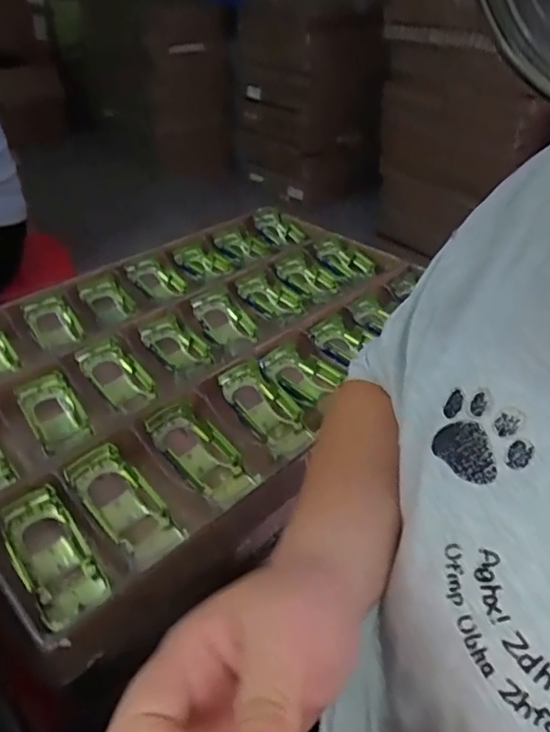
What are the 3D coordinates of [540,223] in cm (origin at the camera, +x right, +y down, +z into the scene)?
(11.7, -6.3, 24.1)

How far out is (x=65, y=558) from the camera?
0.473m

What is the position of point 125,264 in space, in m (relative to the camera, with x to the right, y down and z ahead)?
(-0.218, -0.148, 0.802)

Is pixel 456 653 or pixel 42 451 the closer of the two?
pixel 456 653

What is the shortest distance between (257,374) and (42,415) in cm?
24.6

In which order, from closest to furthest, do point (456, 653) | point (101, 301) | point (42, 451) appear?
1. point (456, 653)
2. point (42, 451)
3. point (101, 301)

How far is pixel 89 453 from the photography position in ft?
1.697

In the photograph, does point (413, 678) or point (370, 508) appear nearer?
point (413, 678)

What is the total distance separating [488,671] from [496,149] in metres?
1.902

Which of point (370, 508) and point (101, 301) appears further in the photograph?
point (101, 301)

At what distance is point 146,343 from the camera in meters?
0.697

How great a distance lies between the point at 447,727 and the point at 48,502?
38.3 centimetres

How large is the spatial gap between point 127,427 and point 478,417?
14.96 inches

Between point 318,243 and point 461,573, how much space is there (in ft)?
2.234

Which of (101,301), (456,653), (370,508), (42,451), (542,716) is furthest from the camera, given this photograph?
(101,301)

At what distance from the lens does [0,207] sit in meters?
0.953

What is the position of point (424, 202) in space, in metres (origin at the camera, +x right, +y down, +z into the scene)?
(0.513, -0.564, 1.887)

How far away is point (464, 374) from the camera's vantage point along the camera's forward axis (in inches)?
10.42

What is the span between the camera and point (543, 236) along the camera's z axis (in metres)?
0.239

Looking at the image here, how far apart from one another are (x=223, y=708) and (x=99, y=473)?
0.350m

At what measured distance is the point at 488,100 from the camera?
67.66 inches

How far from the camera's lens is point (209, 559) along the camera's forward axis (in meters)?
0.490

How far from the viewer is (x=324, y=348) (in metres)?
0.687
